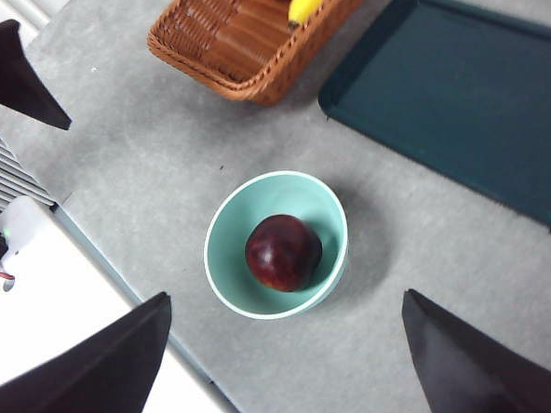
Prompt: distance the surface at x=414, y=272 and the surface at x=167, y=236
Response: 24.6 cm.

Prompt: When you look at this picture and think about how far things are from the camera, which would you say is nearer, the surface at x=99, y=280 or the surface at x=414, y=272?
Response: The surface at x=414, y=272.

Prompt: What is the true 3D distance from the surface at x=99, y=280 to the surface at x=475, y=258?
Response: 36.0 cm.

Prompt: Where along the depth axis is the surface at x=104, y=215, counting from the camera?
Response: 47.9 cm.

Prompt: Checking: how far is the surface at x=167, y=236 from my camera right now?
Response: 43.5 cm.

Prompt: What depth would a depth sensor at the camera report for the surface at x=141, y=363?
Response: 10.3 cm.

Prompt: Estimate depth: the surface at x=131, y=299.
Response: 42.5 cm.

